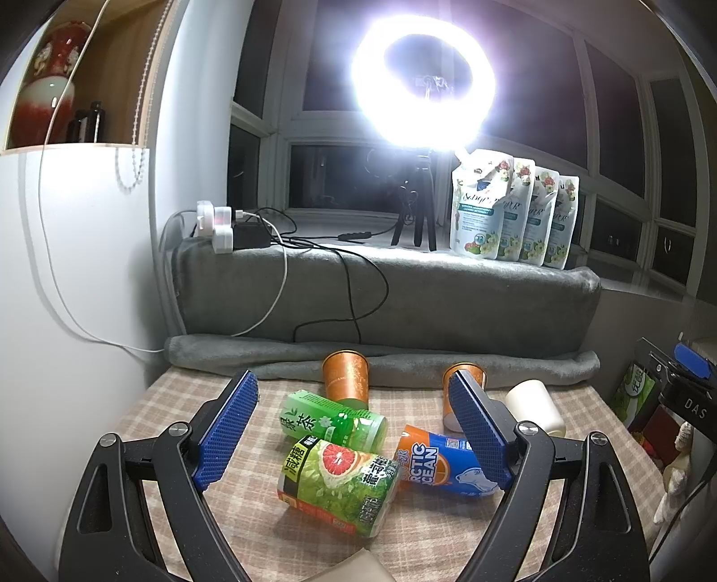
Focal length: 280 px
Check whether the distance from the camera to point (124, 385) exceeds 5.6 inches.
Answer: yes
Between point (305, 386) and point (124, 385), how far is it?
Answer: Just about 13.2 inches.
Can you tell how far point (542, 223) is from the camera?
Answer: 19.3 inches.
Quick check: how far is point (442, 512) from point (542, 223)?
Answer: Somewhere around 22.7 inches.
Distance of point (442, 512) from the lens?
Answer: It's about 8.8 inches away.
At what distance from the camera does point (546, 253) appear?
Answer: Close to 20.6 inches.
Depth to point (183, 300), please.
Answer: Depth: 17.8 inches.
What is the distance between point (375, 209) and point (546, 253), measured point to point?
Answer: About 31.9 inches apart.
